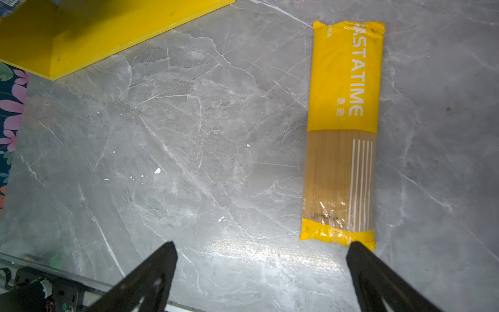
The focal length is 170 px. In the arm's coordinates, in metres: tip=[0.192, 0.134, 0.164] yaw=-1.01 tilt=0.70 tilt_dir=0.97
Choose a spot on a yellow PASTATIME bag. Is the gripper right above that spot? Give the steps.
Yellow PASTATIME bag: pixel (338, 213)
Going straight down, the gripper lands at: (295, 209)
Error right in the picture ≈ 0.051 m
Error up in the picture ≈ 0.001 m
Picture right, in the arm's axes = (cos(yaw), sin(yaw)) = (cos(-1.01), sin(-1.01)) = (0.532, -0.847)
Picture up, in the arm's axes = (-sin(yaw), cos(yaw)) = (0.847, 0.532)
Move = error right × picture right + error up × picture up = 0.051 × (0.532, -0.847) + 0.001 × (0.847, 0.532) = (0.028, -0.043) m
Goal = tip + move = (0.192, 0.134) + (0.028, -0.043) = (0.220, 0.091) m
Length of the move = √(0.028² + (-0.043)²) = 0.051 m
Lined up (within 0.02 m)? 0.051 ≥ 0.02, so no
